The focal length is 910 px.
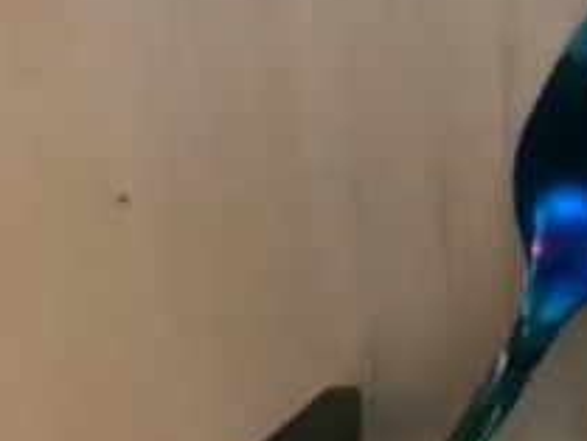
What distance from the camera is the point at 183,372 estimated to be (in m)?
0.09

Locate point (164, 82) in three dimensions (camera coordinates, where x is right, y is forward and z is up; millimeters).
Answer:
(-12, 89, 13)

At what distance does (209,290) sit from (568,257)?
36 mm

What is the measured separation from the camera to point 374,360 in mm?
94

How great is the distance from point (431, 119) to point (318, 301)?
22mm

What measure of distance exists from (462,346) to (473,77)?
2.8 centimetres

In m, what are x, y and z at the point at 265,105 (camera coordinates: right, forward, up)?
(-0.002, 0.089, 0.011)

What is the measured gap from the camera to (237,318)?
9.5 cm

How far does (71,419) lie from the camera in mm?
94

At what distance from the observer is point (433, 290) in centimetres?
9.1

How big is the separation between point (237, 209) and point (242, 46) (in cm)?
1.6

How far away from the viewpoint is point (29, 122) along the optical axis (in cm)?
9.2

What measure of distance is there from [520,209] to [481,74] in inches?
0.54

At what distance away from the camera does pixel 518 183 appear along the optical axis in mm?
87

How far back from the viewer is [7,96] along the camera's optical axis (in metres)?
0.09

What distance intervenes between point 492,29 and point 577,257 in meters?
0.02

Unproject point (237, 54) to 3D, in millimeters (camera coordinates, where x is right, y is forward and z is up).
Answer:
(-5, 88, 15)

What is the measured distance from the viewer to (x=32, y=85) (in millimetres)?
91
